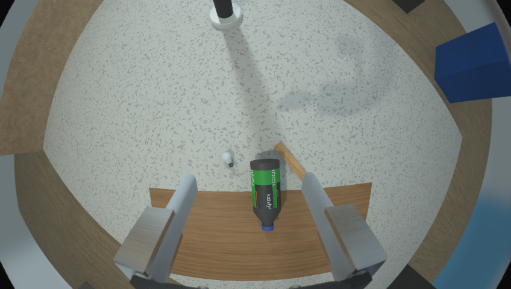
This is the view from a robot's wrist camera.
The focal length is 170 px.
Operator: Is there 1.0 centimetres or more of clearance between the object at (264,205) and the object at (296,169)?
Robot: Yes
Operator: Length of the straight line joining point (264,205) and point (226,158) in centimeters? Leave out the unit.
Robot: 13.7
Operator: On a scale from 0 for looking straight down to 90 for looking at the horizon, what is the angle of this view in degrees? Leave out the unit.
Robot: 3
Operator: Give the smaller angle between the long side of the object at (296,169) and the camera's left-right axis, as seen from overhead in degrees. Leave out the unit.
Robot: 49
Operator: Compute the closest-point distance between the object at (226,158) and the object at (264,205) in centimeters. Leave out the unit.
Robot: 4.2
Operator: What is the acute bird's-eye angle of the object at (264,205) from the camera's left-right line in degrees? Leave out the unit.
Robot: 87
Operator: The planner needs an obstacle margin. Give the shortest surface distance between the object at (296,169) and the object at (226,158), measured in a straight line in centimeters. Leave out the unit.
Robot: 10.1
